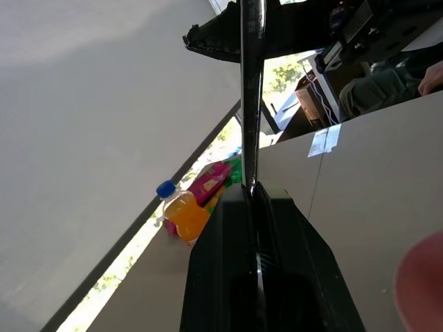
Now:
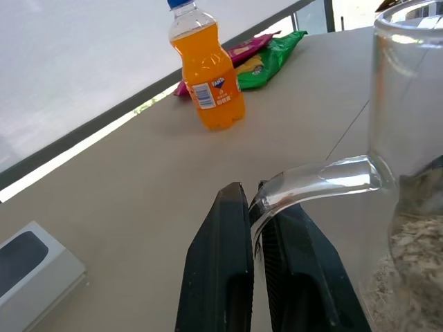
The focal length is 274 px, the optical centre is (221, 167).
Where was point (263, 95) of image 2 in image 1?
hidden
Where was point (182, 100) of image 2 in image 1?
[173, 236]
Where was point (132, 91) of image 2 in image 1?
[125, 231]
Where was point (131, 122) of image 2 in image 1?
[137, 267]
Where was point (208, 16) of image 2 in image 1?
[186, 192]
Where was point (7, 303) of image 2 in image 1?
out of view
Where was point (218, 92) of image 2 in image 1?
hidden
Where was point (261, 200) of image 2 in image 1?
on the gripper
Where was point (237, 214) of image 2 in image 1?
on the gripper
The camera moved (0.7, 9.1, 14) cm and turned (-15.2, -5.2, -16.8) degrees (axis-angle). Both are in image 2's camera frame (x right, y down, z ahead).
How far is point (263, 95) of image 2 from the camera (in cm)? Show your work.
In image 1: hidden, so can't triangulate
Depth by eye: about 43.0 cm
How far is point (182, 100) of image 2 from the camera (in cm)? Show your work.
In image 1: (173, 236)
Lens distortion: small
With the camera's turn undone = (173, 236) rotated by (15.2, 5.2, 16.8) degrees = (192, 150)
Disparity in y = 150 - 100 = 50 px
Pixels from centre = 150 - 167 = -17 px
Depth = (focal length * move down - pixels from centre * move ahead) / disparity = (274 * 9.1 - (-17) * 14) / 50 = (2493.4 - (-238)) / 50 = 2731.4 / 50 = 54.6 cm
